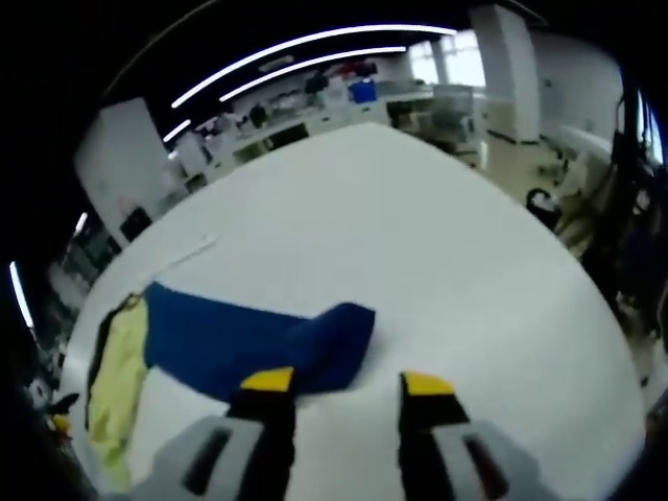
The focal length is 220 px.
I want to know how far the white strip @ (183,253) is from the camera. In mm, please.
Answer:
About 372 mm from the camera.
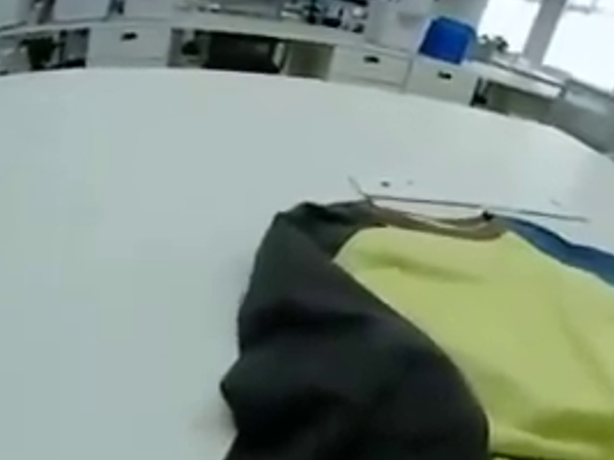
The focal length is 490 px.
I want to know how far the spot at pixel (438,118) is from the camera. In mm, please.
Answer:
About 853 mm from the camera.
